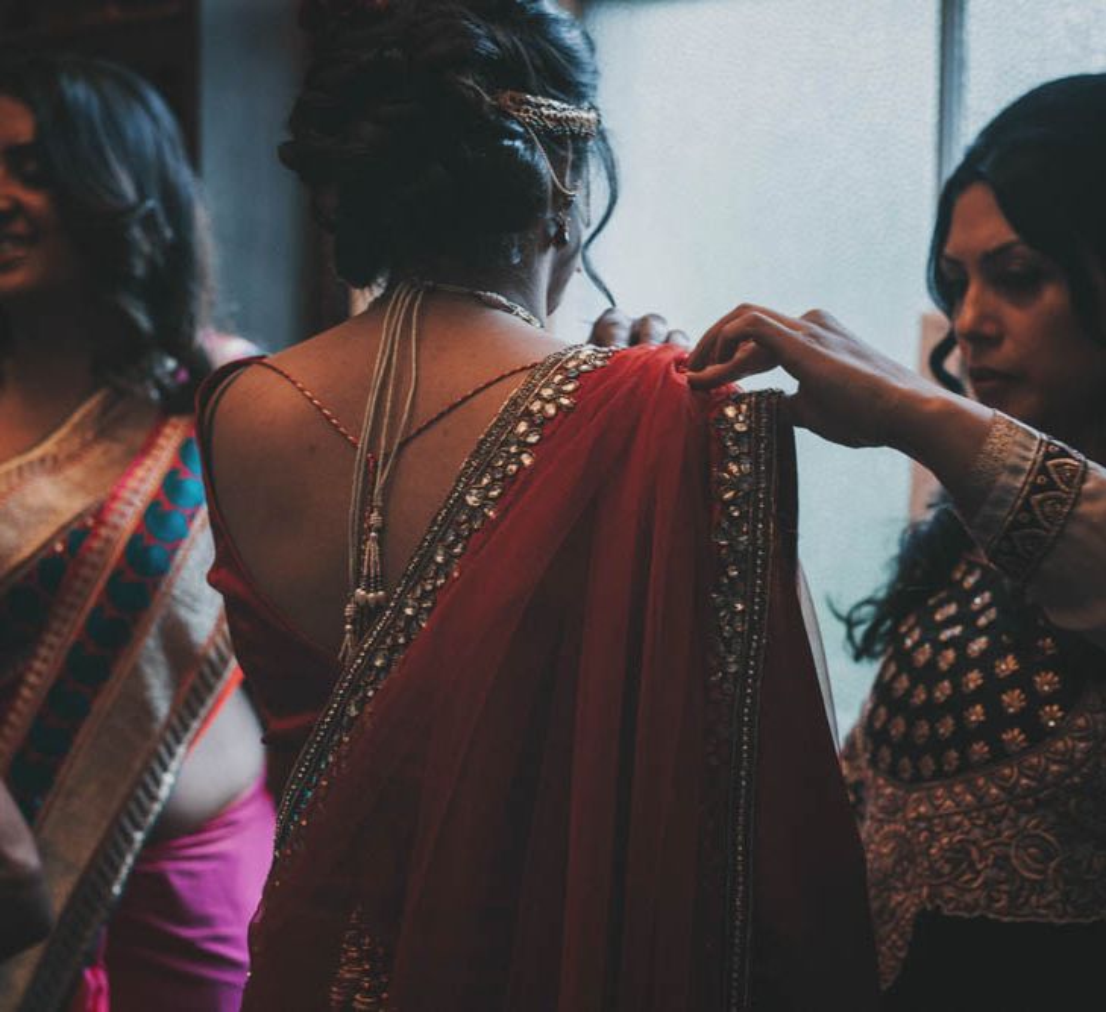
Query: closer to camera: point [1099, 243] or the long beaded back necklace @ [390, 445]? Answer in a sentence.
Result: Comparing point [1099, 243] and the long beaded back necklace @ [390, 445], the smaller distance from the camera belongs to the long beaded back necklace @ [390, 445].
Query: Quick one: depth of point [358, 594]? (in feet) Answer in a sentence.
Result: The camera is separated from point [358, 594] by 4.9ft.
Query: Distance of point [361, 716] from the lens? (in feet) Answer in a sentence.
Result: The z-distance from the camera to point [361, 716] is 4.8ft.
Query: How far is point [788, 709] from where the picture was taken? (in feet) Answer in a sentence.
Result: The depth at point [788, 709] is 4.7ft.
